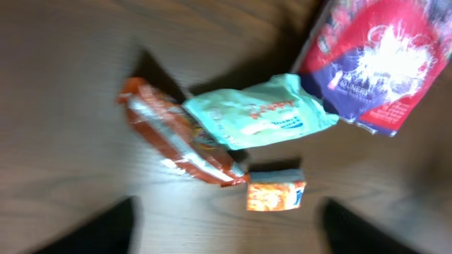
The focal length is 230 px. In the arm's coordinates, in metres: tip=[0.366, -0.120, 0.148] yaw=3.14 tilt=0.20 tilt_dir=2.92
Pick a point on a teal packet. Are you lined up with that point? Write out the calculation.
Teal packet: pixel (261, 116)
Spot straight below the gripper: (195, 85)
Offset right in the image ~ 0.054 m
Offset up in the image ~ -0.014 m
Image right, in the arm's axes = (cos(yaw), sin(yaw)) = (cos(3.14), sin(3.14)) = (-1.000, 0.002)
Image up, in the arm's axes = (-sin(yaw), cos(yaw)) = (-0.002, -1.000)
Move = offset right * image right + offset up * image up = 0.054 * (-1.000, 0.002) + (-0.014) * (-0.002, -1.000) = (-0.054, 0.014) m
Target = tip + move = (0.366, -0.120) + (-0.054, 0.014) = (0.312, -0.106) m
Length of the move = sqrt((-0.054)**2 + 0.014**2) = 0.056 m
Lined up (within 0.02 m)? 0.056 >= 0.02, so no
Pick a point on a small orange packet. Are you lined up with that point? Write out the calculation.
Small orange packet: pixel (275, 196)
Spot straight below the gripper: (195, 85)
Offset right in the image ~ 0.090 m
Offset up in the image ~ -0.141 m
Image right, in the arm's axes = (cos(yaw), sin(yaw)) = (cos(3.14), sin(3.14)) = (-1.000, 0.002)
Image up, in the arm's axes = (-sin(yaw), cos(yaw)) = (-0.002, -1.000)
Move = offset right * image right + offset up * image up = 0.090 * (-1.000, 0.002) + (-0.141) * (-0.002, -1.000) = (-0.090, 0.141) m
Target = tip + move = (0.366, -0.120) + (-0.090, 0.141) = (0.276, 0.021) m
Length of the move = sqrt((-0.090)**2 + 0.141**2) = 0.167 m
Lined up (within 0.02 m)? 0.167 >= 0.02, so no
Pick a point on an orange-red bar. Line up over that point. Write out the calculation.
Orange-red bar: pixel (176, 134)
Spot straight below the gripper: (195, 85)
Offset right in the image ~ -0.022 m
Offset up in the image ~ -0.040 m
Image right, in the arm's axes = (cos(yaw), sin(yaw)) = (cos(3.14), sin(3.14)) = (-1.000, 0.002)
Image up, in the arm's axes = (-sin(yaw), cos(yaw)) = (-0.002, -1.000)
Move = offset right * image right + offset up * image up = -0.022 * (-1.000, 0.002) + (-0.040) * (-0.002, -1.000) = (0.022, 0.040) m
Target = tip + move = (0.366, -0.120) + (0.022, 0.040) = (0.388, -0.080) m
Length of the move = sqrt(0.022**2 + 0.040**2) = 0.046 m
Lined up already (within 0.02 m)? 0.046 >= 0.02, so no
